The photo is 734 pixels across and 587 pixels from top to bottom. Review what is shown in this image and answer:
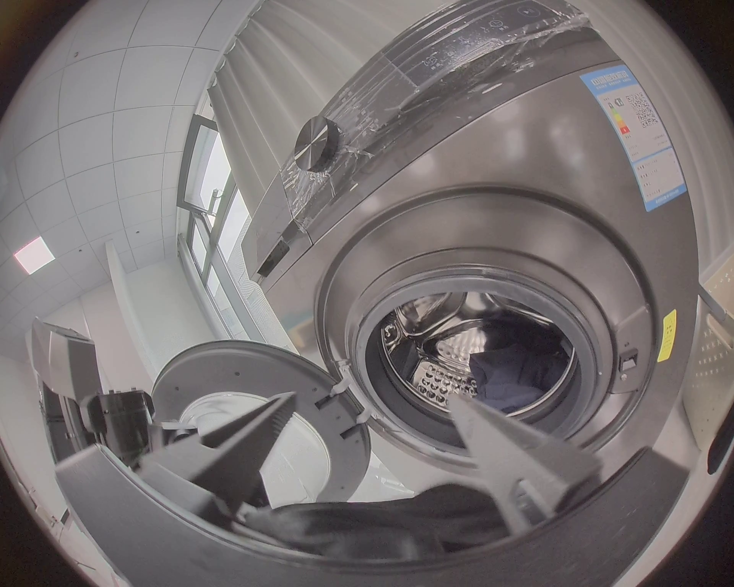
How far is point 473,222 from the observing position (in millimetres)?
146

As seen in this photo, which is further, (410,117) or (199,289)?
(199,289)

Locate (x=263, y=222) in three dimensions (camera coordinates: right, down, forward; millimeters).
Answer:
(-165, -111, 283)

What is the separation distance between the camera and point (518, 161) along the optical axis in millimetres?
104

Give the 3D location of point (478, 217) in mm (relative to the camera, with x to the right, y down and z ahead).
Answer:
(89, -61, 142)

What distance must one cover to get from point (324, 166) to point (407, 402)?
401 millimetres

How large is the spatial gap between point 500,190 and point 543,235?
0.160ft

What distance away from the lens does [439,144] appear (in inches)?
5.00

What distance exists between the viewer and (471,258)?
16.1cm

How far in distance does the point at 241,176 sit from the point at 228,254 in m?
1.465

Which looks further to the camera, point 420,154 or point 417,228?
point 417,228

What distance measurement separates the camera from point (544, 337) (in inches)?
14.54

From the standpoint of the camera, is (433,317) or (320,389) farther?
(433,317)

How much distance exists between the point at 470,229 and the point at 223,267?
9.666 feet

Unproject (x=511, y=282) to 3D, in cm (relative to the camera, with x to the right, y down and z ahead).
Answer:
(12.1, -0.9, 14.4)

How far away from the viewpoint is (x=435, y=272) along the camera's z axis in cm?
18.0

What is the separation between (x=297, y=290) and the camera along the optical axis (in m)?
0.301

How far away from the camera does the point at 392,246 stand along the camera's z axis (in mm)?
196

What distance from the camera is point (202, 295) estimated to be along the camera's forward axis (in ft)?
9.380

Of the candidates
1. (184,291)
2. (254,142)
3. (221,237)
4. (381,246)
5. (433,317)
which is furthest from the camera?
(184,291)

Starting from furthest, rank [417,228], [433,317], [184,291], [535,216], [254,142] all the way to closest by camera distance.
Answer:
[184,291]
[254,142]
[433,317]
[417,228]
[535,216]

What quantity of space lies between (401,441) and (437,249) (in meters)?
0.383

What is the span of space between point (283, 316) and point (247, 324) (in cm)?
247.9
